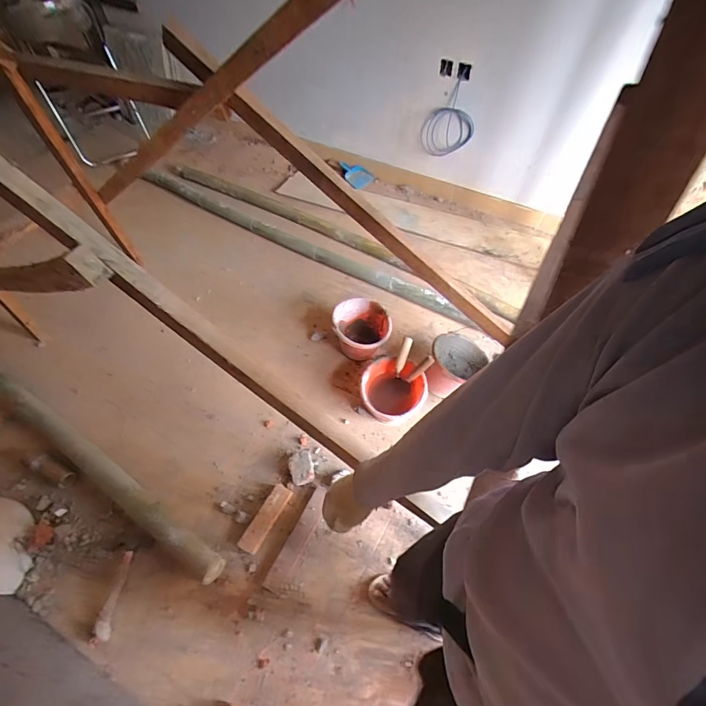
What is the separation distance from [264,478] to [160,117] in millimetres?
2192

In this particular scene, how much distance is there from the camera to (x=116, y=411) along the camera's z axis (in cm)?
144.6

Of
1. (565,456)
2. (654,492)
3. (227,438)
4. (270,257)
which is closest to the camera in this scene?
(654,492)

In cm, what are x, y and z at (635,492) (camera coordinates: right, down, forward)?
(12.7, 6.3, 16.9)

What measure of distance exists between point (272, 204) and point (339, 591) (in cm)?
183.5

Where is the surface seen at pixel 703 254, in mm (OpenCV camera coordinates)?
(151, -42, 164)

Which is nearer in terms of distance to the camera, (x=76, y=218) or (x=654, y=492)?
(x=654, y=492)

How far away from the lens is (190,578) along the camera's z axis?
1.136m

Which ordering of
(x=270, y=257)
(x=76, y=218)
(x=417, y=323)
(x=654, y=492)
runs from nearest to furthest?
1. (x=654, y=492)
2. (x=76, y=218)
3. (x=417, y=323)
4. (x=270, y=257)

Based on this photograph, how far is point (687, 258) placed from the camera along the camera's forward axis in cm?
16.9

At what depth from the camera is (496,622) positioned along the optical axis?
10.91 inches

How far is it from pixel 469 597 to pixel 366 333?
51.80 inches

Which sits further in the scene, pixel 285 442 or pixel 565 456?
pixel 285 442

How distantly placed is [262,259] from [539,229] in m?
1.463

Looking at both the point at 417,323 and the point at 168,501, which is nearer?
the point at 168,501

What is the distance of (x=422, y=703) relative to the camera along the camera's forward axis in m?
0.572

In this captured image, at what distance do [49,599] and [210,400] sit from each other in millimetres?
731

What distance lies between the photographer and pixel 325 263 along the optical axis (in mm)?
1862

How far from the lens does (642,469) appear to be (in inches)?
6.66

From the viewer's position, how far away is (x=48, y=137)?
4.313 ft

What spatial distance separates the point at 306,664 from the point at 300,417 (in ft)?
2.564

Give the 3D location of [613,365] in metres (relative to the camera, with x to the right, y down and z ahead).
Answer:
(0.134, 0.006, 0.196)

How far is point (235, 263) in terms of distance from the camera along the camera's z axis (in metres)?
1.910
